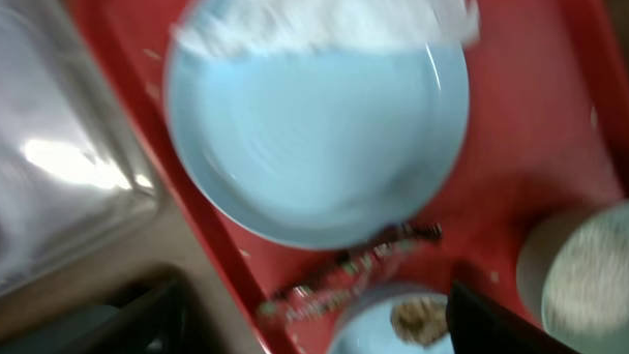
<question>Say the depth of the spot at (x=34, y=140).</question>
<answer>Roughly 8.8 in</answer>
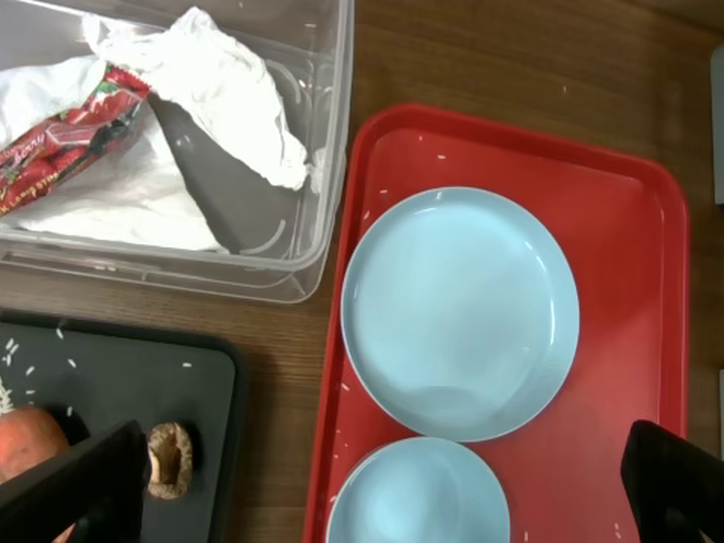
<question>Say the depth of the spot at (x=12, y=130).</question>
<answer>Roughly 12.2 in</answer>
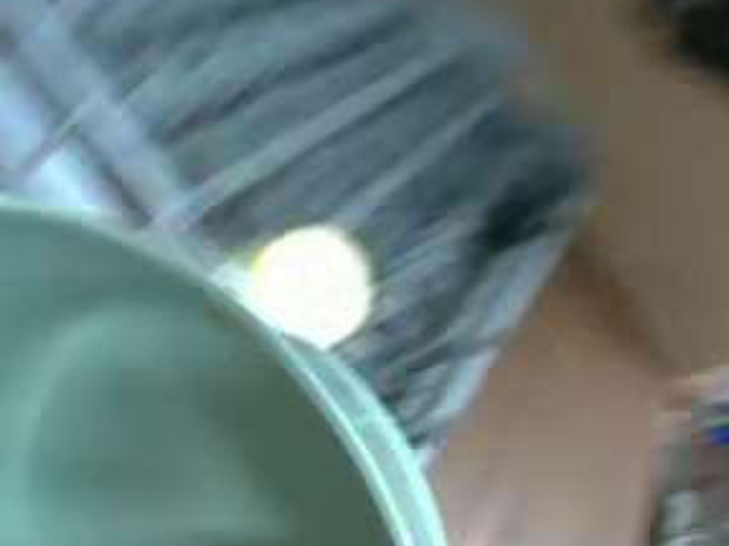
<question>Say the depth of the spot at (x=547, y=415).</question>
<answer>Roughly 27.6 in</answer>
